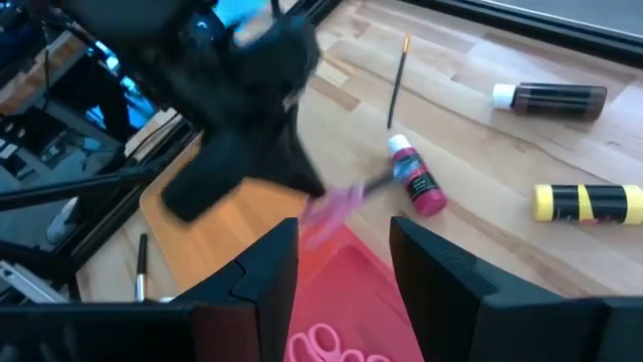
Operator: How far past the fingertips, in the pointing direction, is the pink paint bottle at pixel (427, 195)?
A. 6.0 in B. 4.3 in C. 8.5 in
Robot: C
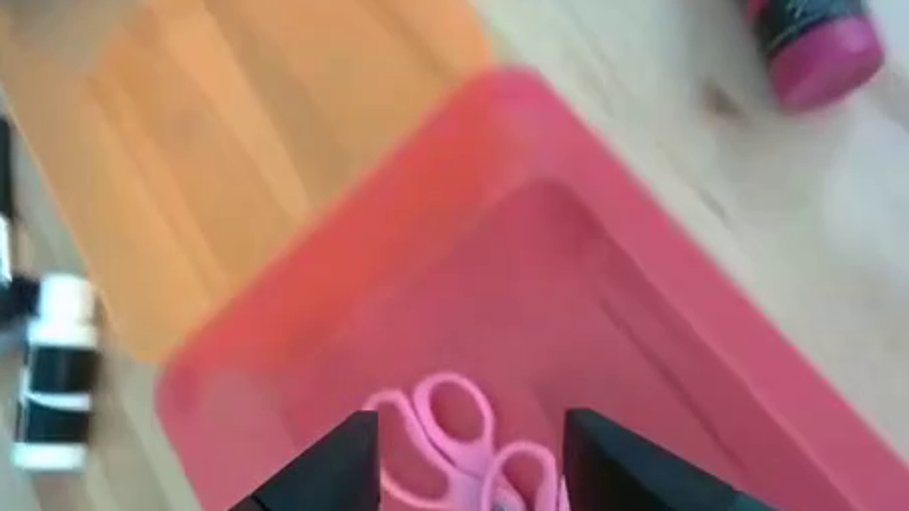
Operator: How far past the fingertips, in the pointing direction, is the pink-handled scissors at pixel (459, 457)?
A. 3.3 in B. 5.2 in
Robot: B
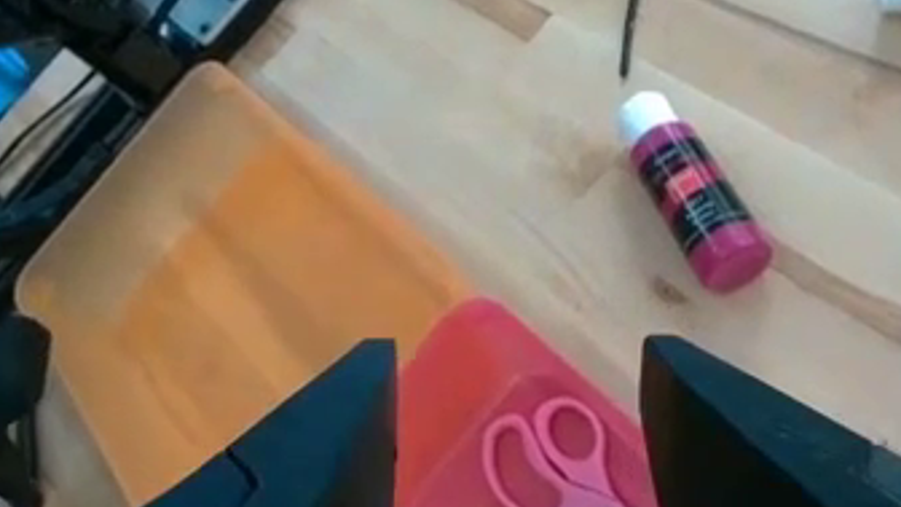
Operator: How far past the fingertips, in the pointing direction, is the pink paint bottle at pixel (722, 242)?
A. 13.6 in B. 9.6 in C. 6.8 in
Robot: B
